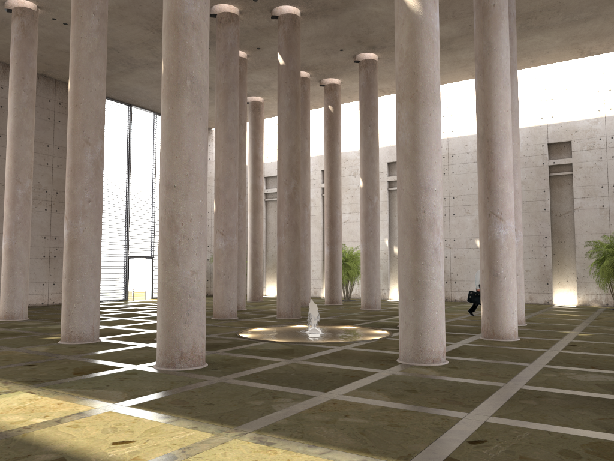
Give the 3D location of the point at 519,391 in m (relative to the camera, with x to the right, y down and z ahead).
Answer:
(2.81, 2.12, 7.04)

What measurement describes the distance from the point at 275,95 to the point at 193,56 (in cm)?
1867

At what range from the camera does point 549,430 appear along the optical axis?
17.5 feet

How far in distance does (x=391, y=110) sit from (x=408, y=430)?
25204 mm

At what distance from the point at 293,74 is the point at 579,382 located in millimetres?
13507

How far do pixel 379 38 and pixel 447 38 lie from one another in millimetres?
2616

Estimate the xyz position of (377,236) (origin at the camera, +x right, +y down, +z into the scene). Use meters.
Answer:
(2.86, 0.23, 21.59)

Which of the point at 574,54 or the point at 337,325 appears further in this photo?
the point at 574,54

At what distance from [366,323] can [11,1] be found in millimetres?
15753

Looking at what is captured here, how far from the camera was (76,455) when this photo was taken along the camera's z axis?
4625 millimetres

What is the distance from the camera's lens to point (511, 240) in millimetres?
12203

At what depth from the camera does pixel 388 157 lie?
28.7 meters

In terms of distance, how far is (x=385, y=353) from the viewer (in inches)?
403

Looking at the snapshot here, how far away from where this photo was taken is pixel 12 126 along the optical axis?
17.3 metres

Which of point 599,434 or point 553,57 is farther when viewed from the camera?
point 553,57

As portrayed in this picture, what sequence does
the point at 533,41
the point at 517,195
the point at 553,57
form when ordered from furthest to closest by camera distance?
the point at 553,57
the point at 533,41
the point at 517,195

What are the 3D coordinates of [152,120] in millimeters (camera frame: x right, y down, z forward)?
(-8752, -6237, 30141)

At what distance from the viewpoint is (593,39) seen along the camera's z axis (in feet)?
67.8

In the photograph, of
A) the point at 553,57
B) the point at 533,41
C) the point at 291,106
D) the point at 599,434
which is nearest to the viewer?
the point at 599,434

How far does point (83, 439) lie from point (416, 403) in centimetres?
371

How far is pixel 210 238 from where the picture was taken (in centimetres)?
3329

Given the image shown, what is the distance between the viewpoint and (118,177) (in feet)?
92.0

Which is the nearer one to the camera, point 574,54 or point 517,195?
point 517,195
